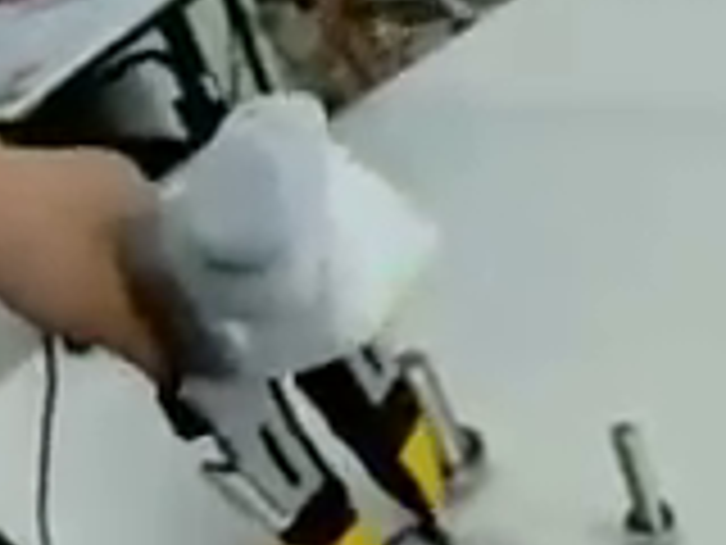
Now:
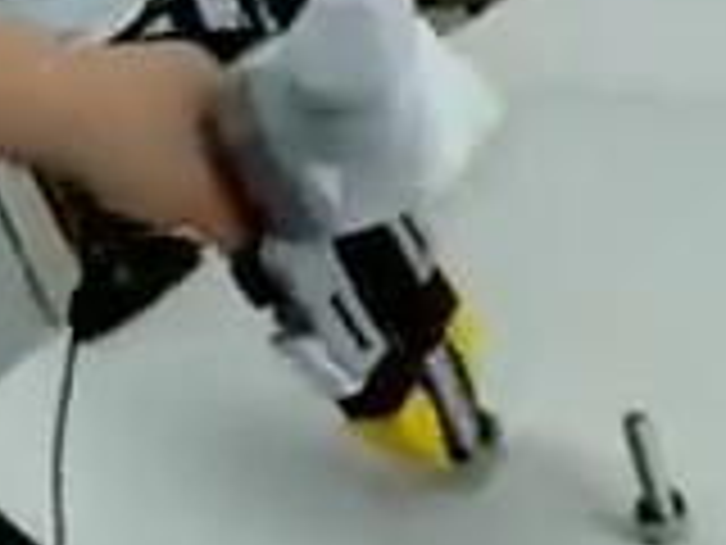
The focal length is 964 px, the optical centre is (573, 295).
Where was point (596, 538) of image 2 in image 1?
out of view
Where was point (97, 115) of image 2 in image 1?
moved
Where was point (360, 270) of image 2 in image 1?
moved
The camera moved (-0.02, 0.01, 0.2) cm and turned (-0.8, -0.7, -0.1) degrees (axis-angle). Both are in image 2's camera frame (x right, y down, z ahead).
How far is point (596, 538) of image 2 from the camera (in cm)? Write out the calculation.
Match in image 1: out of view, so can't triangulate
Depth ≈ 37.2 cm
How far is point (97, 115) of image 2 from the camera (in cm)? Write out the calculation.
Match in image 1: it moved, so can't triangulate
Depth ≈ 27.9 cm
